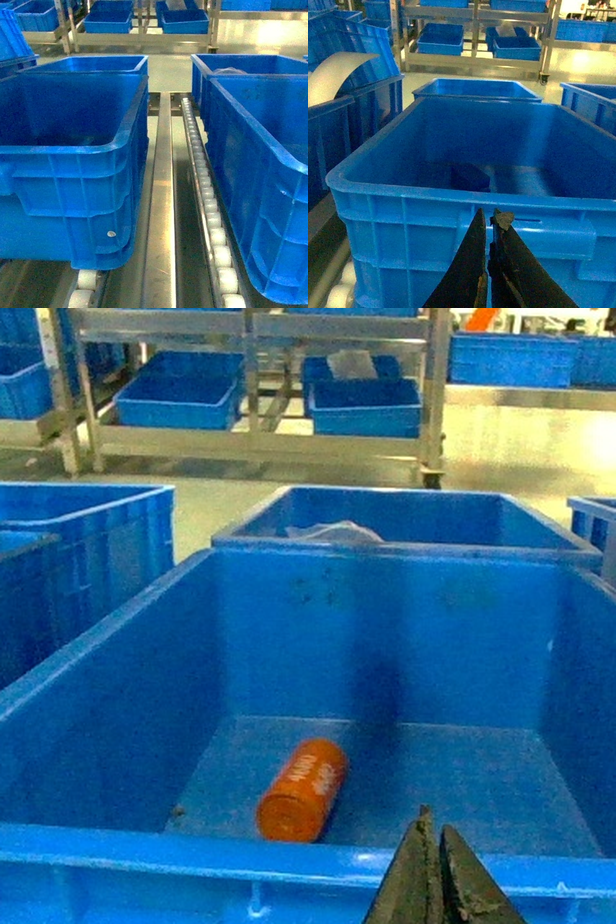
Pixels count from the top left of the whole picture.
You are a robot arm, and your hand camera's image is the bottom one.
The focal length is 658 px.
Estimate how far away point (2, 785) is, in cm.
23.9
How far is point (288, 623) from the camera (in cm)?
57.5
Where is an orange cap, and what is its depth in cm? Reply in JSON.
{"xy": [304, 791], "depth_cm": 43.1}
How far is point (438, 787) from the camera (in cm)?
51.8
